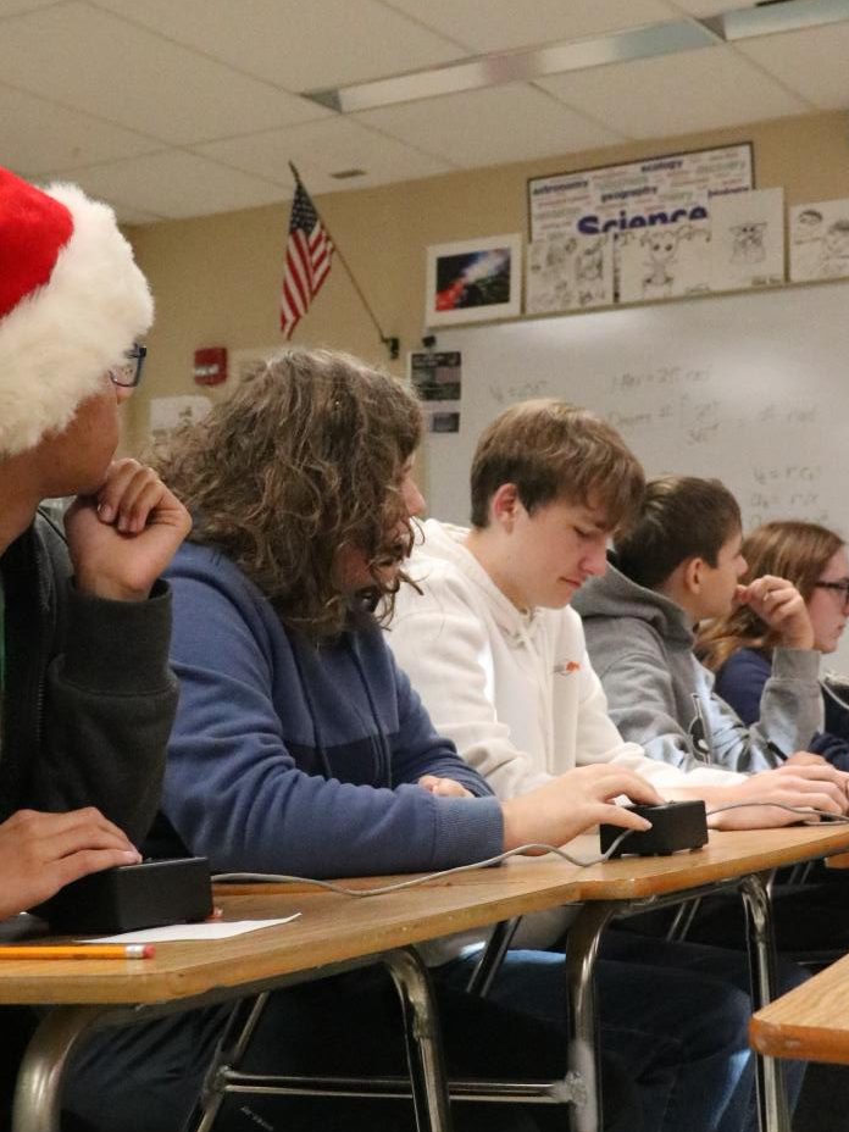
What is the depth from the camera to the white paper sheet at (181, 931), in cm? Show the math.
Opposite edges: (85, 941), (299, 914)
Real size parallel to the image plane ≈ 12.5 cm
Size in the image = sqrt((299 - 85)^2 + (941 - 914)^2) = 216 px
Focal length ≈ 1860 px
Depth = focal length * real size / size in the image = 1860 * 12.5 / 216 = 107.6 cm
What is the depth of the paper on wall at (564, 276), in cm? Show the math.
Opposite edges: (525, 276), (614, 276)
Real size parallel to the image plane ≈ 28.9 cm
Size in the image = 614 - 525 = 89 px
Depth = focal length * real size / size in the image = 1860 * 28.9 / 89 = 604.0 cm
